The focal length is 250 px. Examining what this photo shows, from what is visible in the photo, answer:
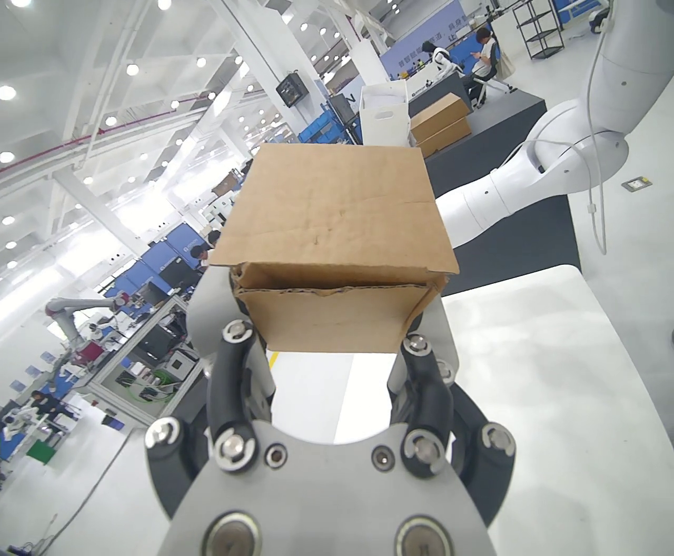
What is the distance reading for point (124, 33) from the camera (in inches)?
180.11

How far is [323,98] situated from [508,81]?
447.1cm

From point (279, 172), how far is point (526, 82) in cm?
587.7

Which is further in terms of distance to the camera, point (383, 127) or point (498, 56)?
point (498, 56)

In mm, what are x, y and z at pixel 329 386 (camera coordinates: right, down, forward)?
(9, 718, 1710)

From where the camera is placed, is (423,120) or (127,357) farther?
(127,357)

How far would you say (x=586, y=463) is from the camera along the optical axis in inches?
12.71

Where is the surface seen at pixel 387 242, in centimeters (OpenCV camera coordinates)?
(2.0, -1.3, 8.5)

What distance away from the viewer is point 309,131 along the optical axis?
716.0 centimetres

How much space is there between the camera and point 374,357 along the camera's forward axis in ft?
2.41

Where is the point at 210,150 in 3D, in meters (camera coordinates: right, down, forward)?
(-3.583, -3.970, 7.488)

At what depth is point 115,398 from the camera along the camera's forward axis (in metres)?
2.30

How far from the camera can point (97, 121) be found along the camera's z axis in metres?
5.30

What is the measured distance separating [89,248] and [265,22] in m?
7.12

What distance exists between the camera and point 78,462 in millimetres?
3583

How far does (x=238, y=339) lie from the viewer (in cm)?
8.2

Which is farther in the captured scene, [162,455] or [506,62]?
[506,62]

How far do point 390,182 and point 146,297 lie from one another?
4.17 m

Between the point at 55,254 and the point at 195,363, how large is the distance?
19.559 ft

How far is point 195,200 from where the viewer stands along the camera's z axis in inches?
286.65

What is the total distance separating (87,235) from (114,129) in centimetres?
271.6

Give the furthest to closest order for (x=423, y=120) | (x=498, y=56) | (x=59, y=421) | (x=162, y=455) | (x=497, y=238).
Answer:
(x=59, y=421) → (x=498, y=56) → (x=497, y=238) → (x=423, y=120) → (x=162, y=455)

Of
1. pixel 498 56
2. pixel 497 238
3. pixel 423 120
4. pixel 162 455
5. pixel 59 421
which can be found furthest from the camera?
pixel 59 421
